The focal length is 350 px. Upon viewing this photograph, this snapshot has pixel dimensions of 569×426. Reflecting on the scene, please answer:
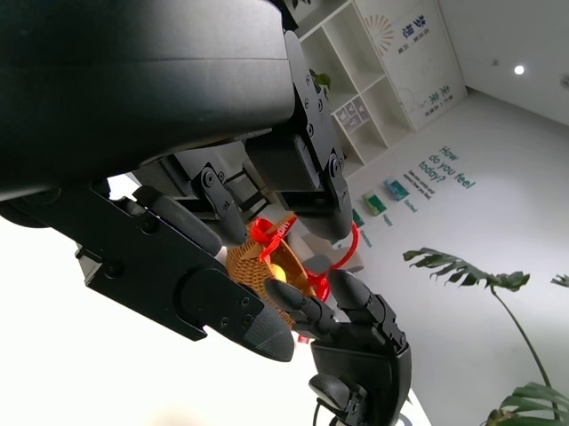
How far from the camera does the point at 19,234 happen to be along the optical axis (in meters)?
0.285

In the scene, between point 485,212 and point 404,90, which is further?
point 404,90

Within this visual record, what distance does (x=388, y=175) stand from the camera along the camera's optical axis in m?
3.792

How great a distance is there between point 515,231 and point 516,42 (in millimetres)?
1548

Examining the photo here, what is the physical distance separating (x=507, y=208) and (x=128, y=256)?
3.314m

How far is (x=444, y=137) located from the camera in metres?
3.674

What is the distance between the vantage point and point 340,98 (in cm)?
375.4

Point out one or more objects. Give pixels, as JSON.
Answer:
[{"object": "basket", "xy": [257, 280]}]

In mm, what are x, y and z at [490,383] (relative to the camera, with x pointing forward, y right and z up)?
(2234, 1286, -1097)

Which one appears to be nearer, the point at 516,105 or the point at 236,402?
the point at 236,402

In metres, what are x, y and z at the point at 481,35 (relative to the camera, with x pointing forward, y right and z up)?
(3.130, 1.722, 1.601)

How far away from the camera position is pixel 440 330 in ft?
8.501

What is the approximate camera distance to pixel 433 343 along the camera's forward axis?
256.4 cm

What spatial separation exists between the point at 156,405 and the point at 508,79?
3.858m

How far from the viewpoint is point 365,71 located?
372.3cm

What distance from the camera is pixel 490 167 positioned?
10.381 ft

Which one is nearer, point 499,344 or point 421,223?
point 499,344

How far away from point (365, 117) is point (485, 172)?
4.501 feet
